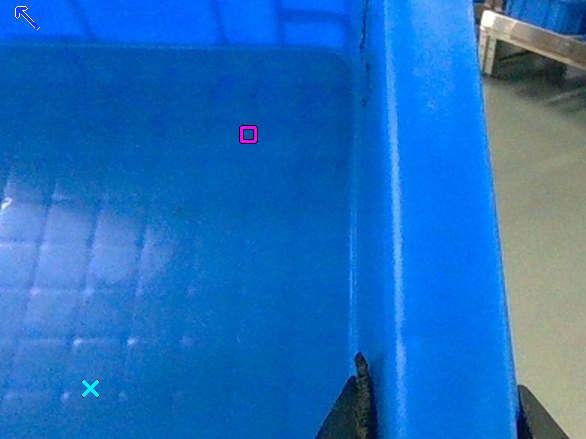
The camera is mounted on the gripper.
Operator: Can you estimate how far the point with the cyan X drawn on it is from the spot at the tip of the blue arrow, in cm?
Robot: 17.4 cm or so.
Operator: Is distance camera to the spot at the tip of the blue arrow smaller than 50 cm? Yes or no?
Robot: yes
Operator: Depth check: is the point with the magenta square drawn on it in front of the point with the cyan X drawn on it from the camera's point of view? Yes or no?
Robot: no
